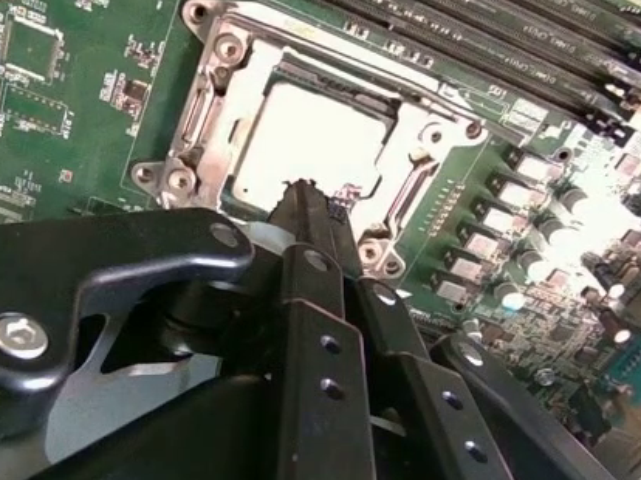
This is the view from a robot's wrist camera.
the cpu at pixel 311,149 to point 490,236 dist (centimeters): 7.0
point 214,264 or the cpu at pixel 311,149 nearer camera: point 214,264
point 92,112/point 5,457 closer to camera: point 5,457
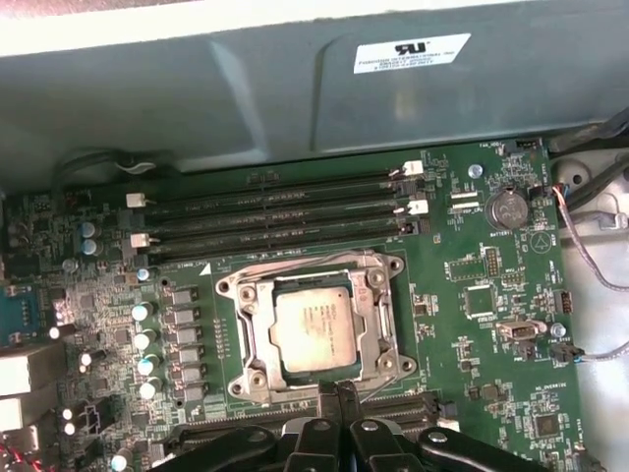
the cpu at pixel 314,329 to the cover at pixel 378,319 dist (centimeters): 3.5
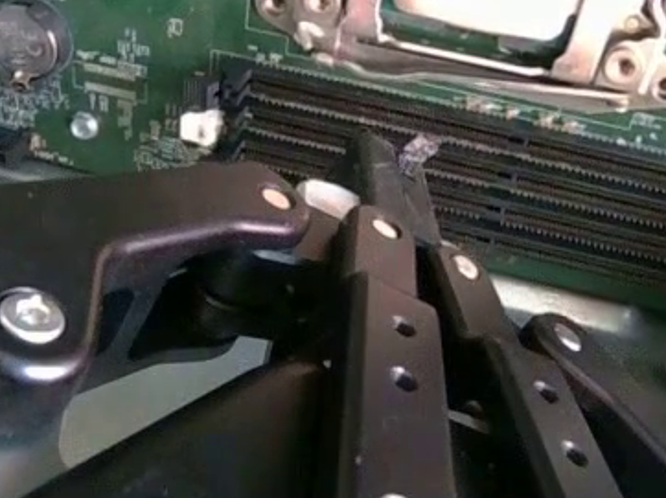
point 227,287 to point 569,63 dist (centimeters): 10.0
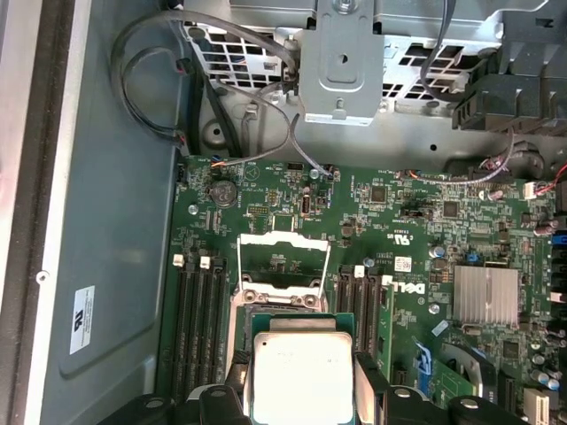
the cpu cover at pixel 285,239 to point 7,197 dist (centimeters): 18.3
